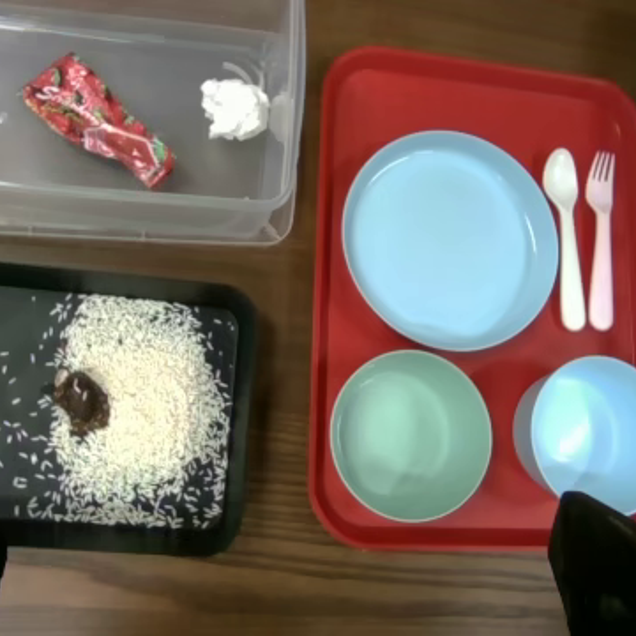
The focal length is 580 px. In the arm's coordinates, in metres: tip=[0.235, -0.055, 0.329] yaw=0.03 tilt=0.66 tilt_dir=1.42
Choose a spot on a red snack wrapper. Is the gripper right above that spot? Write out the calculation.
Red snack wrapper: at (68, 96)
Where the gripper would land: (212, 451)
Offset right in the image ~ -0.121 m
Offset up in the image ~ 0.271 m
Image right, in the arm's axes = (cos(yaw), sin(yaw)) = (cos(0.03), sin(0.03)) = (1.000, 0.030)
Image up, in the arm's axes = (-sin(yaw), cos(yaw)) = (-0.030, 1.000)
Move = offset right * image right + offset up * image up = -0.121 * (1.000, 0.030) + 0.271 * (-0.030, 1.000) = (-0.129, 0.267) m
Goal = tip + move = (0.235, -0.055) + (-0.129, 0.267) = (0.106, 0.212) m
Length of the move = sqrt((-0.129)**2 + 0.267**2) = 0.297 m
Lined up (within 0.02 m)? 0.297 >= 0.02, so no
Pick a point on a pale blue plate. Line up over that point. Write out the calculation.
Pale blue plate: at (451, 255)
Where the gripper would land: (212, 451)
Offset right in the image ~ 0.193 m
Offset up in the image ~ 0.160 m
Image right, in the arm's axes = (cos(yaw), sin(yaw)) = (cos(0.03), sin(0.03)) = (1.000, 0.030)
Image up, in the arm's axes = (-sin(yaw), cos(yaw)) = (-0.030, 1.000)
Move = offset right * image right + offset up * image up = 0.193 * (1.000, 0.030) + 0.160 * (-0.030, 1.000) = (0.188, 0.166) m
Goal = tip + move = (0.235, -0.055) + (0.188, 0.166) = (0.423, 0.111) m
Length of the move = sqrt(0.188**2 + 0.166**2) = 0.251 m
Lined up before moving (within 0.02 m)? 0.251 >= 0.02, so no
